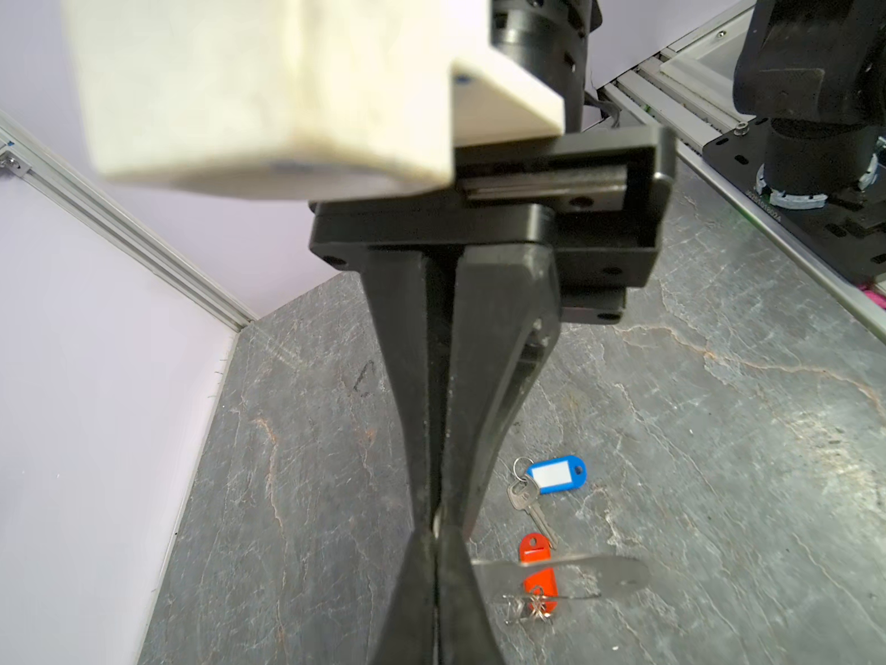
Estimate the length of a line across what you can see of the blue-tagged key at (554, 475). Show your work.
True size ≈ 3.9 cm
Edges: (534, 480), (585, 468)
Apparent size = √((585 - 534)² + (480 - 468)²) = 52 px
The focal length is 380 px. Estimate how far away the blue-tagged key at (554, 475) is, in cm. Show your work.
Distance from the camera = focal length · true size / apparent size = 380 · 3.9 / 52 = 28.5 cm
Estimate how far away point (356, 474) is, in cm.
39.6
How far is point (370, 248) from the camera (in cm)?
11.2
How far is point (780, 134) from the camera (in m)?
0.29
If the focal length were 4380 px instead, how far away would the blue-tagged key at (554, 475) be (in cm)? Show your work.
Distance from the camera = focal length · true size / apparent size = 4380 · 3.9 / 52 = 328.5 cm
